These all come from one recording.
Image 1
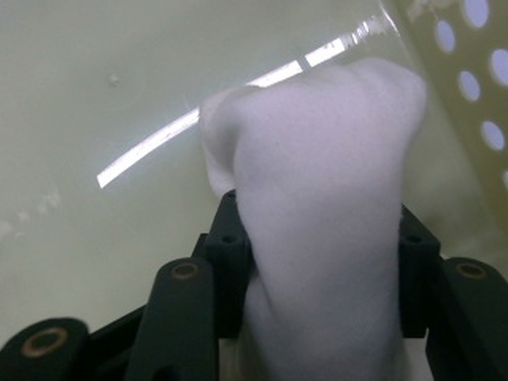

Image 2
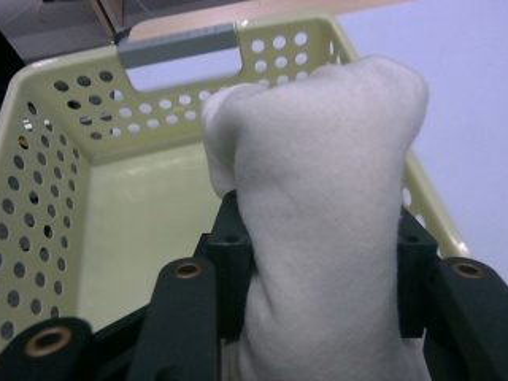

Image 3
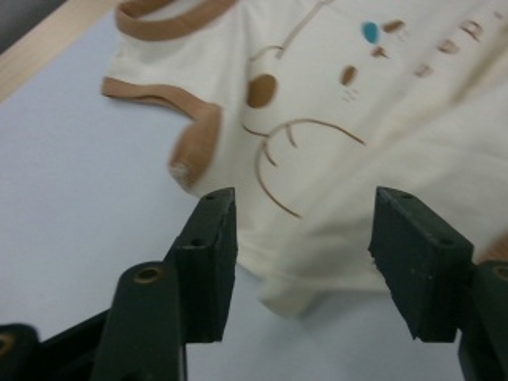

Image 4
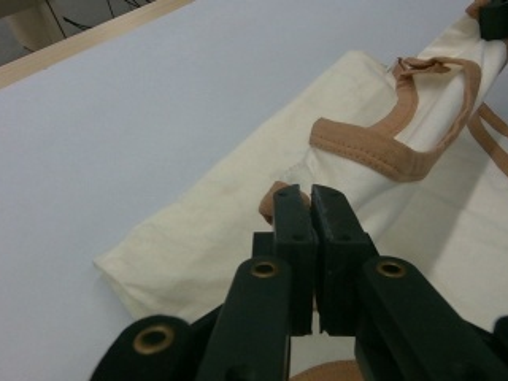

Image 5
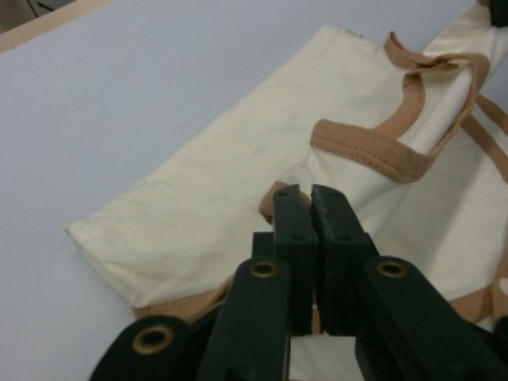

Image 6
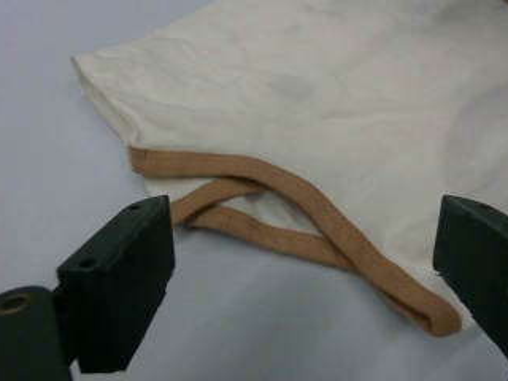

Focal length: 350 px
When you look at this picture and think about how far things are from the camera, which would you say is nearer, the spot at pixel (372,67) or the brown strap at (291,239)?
brown strap at (291,239)
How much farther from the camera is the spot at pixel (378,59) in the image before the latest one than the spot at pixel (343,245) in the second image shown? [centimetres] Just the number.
22.7
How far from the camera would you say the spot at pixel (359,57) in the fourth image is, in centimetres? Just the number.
32.5
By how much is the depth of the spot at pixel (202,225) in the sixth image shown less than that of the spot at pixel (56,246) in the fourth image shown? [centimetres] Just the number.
7.1
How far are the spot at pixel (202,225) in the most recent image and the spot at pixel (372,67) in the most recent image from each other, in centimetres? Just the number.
13.5
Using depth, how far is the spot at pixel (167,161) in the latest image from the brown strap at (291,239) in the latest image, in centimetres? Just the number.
6.8
